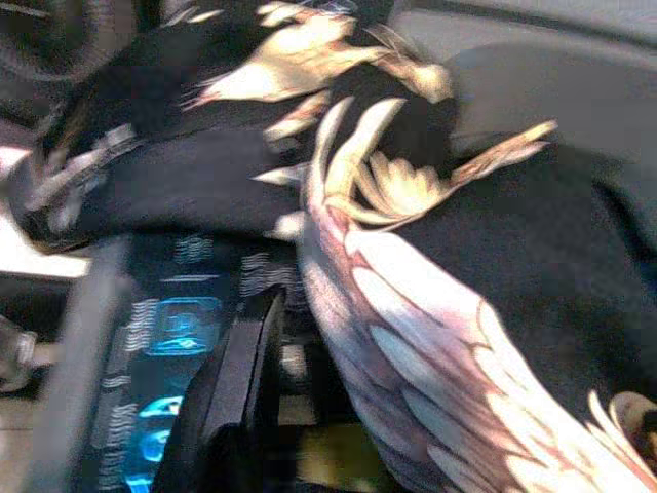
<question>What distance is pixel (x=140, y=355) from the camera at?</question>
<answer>12.8 cm</answer>
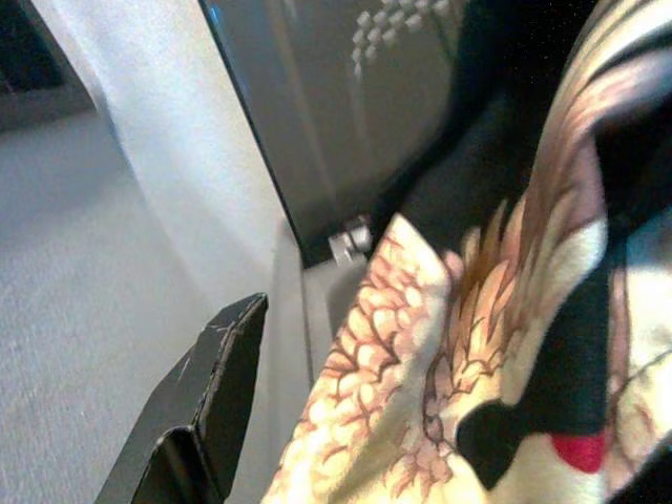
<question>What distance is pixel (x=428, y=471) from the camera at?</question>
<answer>11.6 cm</answer>
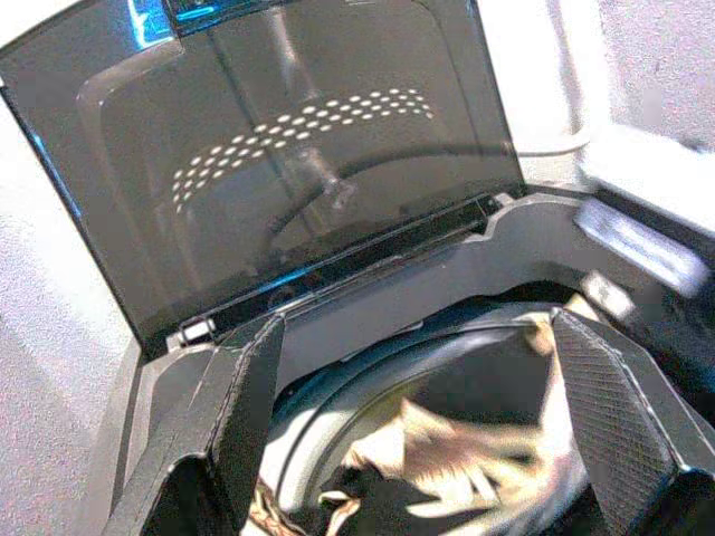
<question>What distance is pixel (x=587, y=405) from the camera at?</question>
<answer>9.2 cm</answer>
